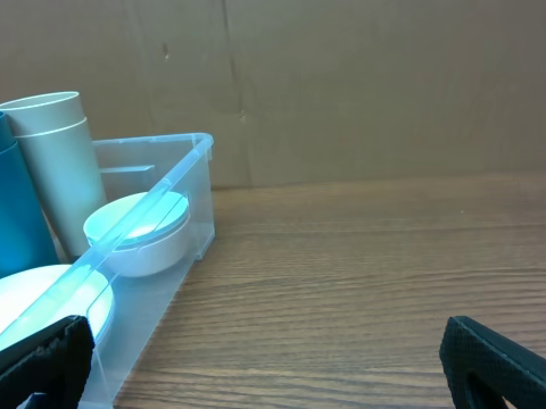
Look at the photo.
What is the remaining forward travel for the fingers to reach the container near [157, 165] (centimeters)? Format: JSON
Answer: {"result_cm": 40.6}
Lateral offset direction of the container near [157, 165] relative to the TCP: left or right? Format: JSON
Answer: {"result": "left"}
